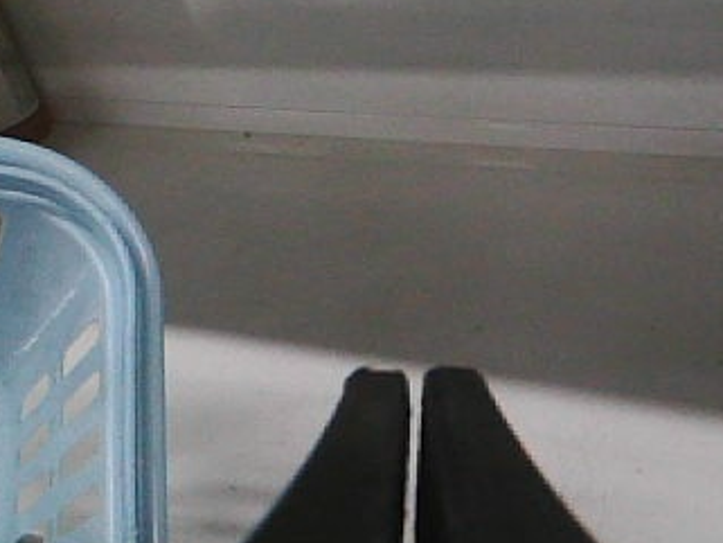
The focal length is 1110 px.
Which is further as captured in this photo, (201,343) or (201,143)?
(201,143)

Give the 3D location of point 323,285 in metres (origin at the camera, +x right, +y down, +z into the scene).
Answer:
(-0.021, 0.008, 0.620)

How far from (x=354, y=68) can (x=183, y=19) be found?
133 mm

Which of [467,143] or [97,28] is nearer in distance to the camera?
[467,143]

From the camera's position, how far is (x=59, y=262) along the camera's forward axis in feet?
1.137

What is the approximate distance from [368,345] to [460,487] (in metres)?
0.476

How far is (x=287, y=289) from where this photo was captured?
626 mm

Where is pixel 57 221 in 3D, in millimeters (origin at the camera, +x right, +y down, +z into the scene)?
(-88, -15, 327)

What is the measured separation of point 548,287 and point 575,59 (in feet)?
0.456

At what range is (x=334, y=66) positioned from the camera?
713 mm

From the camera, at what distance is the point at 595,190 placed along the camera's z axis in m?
0.638

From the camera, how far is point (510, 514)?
0.088 meters

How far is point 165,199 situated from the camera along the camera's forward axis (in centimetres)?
74.0

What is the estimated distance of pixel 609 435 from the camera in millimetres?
482

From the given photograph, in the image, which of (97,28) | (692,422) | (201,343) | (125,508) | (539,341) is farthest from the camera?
(97,28)

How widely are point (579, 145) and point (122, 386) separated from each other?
0.420 meters

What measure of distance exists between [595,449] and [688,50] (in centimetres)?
23.3

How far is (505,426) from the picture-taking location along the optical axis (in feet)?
0.345

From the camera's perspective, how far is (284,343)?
1.914ft

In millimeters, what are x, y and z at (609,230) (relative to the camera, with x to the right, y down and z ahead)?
(135, -22, 603)

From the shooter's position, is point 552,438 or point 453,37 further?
point 453,37

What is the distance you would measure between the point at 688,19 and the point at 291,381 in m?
0.279

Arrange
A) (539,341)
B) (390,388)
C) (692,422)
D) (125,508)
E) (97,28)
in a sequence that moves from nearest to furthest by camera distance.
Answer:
(390,388), (125,508), (692,422), (539,341), (97,28)
